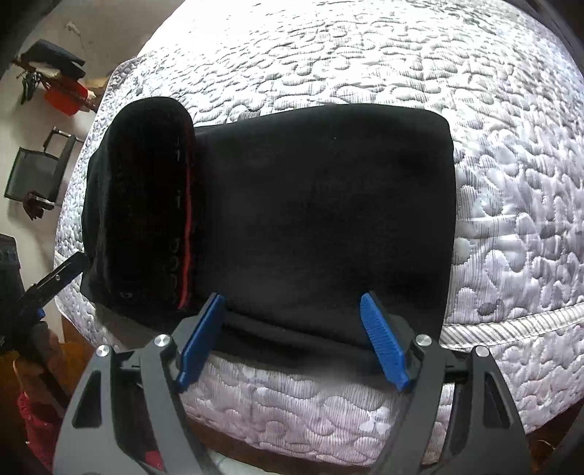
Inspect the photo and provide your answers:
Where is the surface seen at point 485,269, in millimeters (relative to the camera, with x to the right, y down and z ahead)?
(123, 19, 104)

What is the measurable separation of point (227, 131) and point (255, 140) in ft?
0.084

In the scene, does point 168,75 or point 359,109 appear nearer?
point 359,109

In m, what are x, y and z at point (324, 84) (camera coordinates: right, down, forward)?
(0.027, -0.134, 0.158)

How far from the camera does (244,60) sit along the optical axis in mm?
204

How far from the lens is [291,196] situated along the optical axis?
0.417ft

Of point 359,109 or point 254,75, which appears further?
point 254,75

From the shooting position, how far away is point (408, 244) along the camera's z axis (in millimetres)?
109

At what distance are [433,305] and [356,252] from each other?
5.5 centimetres

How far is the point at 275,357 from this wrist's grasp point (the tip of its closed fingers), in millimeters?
42

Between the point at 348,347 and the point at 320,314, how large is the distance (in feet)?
0.087

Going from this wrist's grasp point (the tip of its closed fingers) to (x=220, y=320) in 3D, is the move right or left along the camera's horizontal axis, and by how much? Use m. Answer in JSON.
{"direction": "left", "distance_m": 0.038}

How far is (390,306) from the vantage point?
11.2 centimetres

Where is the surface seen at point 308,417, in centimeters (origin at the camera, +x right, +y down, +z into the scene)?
(1.0, 12.2, 11.8)

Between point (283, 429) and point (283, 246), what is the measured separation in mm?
136

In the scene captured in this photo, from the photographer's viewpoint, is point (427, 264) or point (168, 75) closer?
point (427, 264)

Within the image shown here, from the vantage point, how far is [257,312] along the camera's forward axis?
5.26 inches

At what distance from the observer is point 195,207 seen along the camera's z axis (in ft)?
0.483

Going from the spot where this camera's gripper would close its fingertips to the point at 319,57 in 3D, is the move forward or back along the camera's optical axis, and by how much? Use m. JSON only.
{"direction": "forward", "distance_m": 0.034}

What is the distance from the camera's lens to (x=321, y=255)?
12.3 cm

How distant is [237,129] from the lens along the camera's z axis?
0.135 metres

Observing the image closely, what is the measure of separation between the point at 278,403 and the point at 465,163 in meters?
0.209

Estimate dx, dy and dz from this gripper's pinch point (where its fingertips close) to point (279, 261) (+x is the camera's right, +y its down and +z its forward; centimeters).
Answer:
(-0.9, -2.4, 0.1)

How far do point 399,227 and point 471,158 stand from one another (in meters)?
0.082

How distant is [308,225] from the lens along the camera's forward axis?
0.411ft

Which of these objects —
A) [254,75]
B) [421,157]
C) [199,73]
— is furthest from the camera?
[199,73]

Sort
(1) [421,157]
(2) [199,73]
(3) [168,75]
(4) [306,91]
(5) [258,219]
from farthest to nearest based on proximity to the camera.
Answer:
(3) [168,75] > (2) [199,73] > (4) [306,91] > (5) [258,219] > (1) [421,157]
